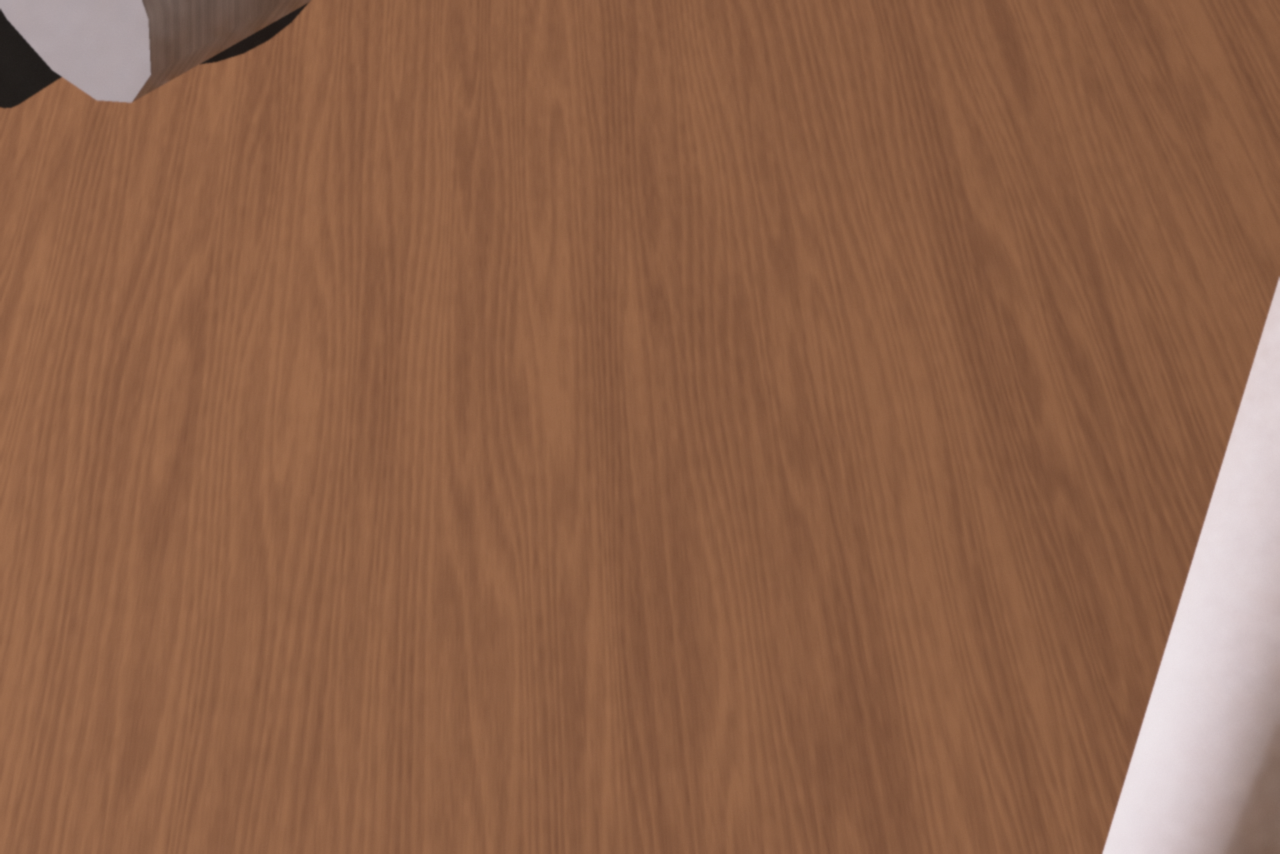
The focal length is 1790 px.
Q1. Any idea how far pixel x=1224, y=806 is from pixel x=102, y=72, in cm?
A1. Roughly 29.8 cm in a straight line.

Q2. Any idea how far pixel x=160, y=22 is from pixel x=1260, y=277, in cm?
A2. Roughly 71.7 cm in a straight line.

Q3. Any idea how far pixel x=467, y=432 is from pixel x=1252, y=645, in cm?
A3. Roughly 47.3 cm in a straight line.

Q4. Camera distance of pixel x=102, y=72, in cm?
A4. 29.3 cm from the camera.

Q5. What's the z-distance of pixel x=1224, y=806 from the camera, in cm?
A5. Its depth is about 42.1 cm.

